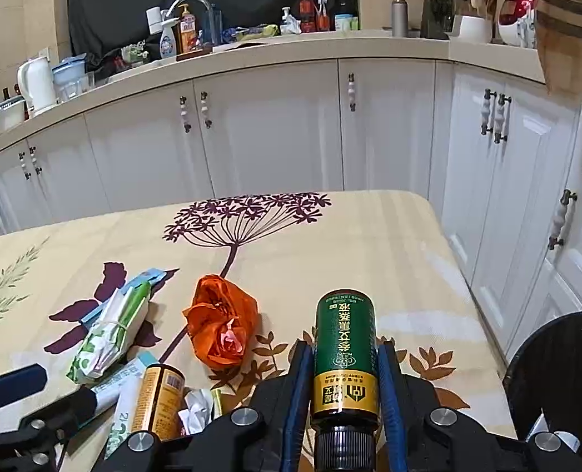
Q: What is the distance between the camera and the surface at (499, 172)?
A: 702 millimeters
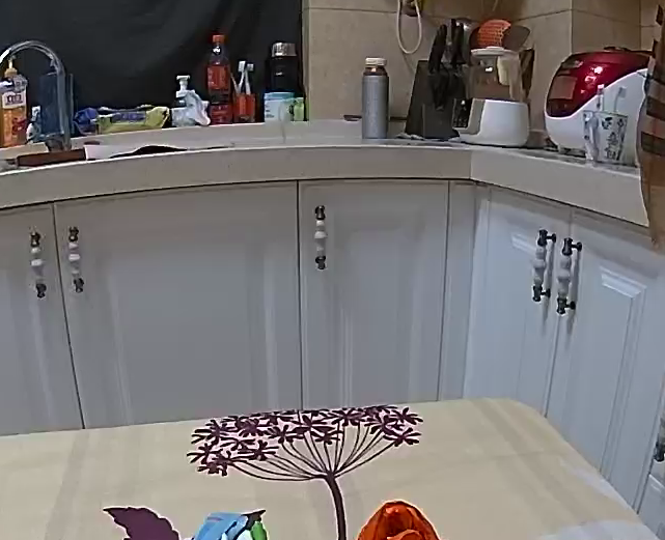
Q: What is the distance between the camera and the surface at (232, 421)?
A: 468 millimeters
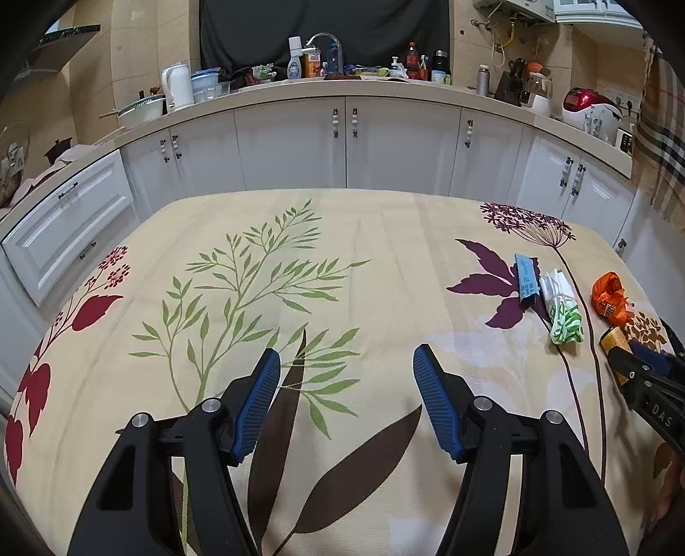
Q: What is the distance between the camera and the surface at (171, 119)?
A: 772 millimeters
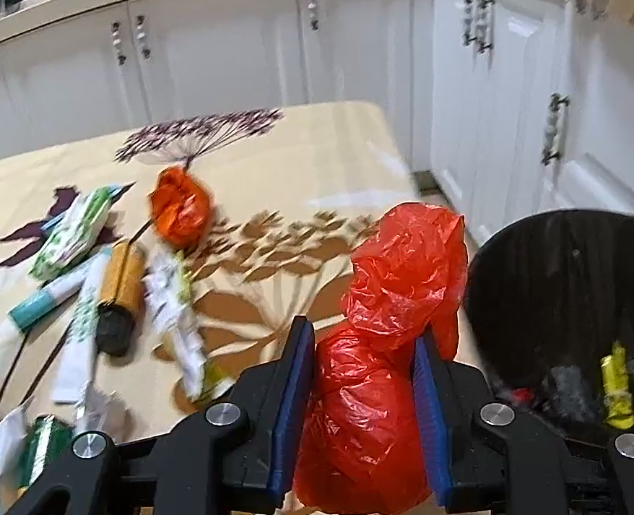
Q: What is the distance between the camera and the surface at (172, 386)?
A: 200 millimeters
